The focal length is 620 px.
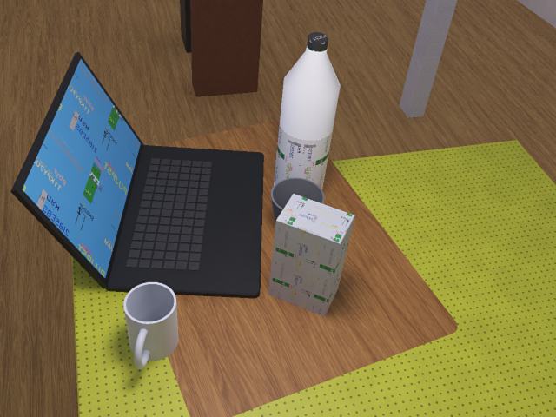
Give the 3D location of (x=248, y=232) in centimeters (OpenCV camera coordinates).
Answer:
(-5.0, 4.0, 102.2)

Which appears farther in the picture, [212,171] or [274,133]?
[274,133]

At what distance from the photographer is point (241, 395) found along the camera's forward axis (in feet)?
2.69

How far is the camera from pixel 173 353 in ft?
2.82

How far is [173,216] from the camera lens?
3.390 feet

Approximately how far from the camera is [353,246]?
103.4 centimetres

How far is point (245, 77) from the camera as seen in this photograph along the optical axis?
2.42 meters

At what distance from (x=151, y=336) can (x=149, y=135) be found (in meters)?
1.51

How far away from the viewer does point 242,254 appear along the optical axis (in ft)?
3.23

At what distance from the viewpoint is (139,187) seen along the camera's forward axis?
1.08 metres

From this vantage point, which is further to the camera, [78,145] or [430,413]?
[78,145]

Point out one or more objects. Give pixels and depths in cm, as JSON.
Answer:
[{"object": "bottle", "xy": [307, 115], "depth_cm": 94.6}, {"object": "box", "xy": [309, 254], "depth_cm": 85.0}, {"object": "mug", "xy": [151, 334], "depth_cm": 80.4}, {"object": "laptop", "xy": [142, 199], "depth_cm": 105.8}]

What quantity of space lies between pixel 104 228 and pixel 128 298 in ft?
0.58

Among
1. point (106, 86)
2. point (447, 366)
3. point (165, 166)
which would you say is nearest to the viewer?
point (447, 366)

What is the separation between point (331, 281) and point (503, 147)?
23.83 inches

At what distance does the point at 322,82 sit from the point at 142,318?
0.43 m

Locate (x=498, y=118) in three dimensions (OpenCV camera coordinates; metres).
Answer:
(0.885, -0.361, 2.479)

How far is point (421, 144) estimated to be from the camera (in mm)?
2313
